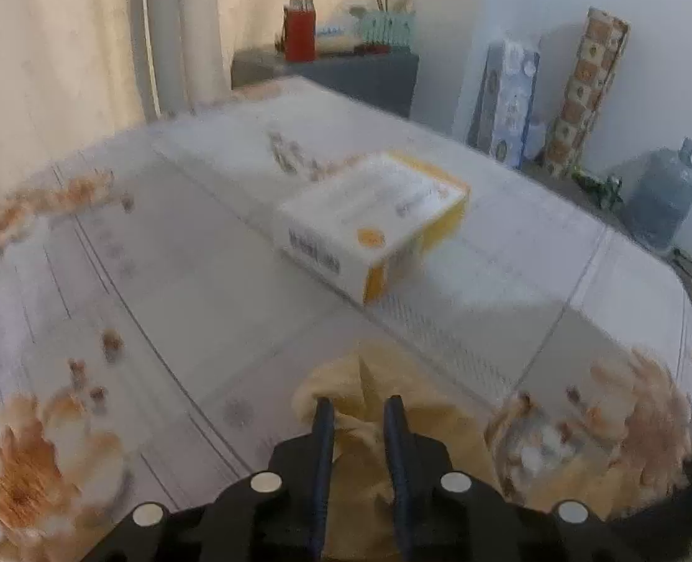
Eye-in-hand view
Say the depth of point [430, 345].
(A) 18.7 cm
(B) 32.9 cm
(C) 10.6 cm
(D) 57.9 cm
(A)

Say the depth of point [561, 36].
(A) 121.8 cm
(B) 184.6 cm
(A)

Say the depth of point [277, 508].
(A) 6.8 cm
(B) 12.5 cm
(A)

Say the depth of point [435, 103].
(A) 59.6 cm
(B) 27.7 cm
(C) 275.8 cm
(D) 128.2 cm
(D)

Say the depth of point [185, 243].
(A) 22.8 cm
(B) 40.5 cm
(A)

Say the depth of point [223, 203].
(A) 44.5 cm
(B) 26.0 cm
(B)

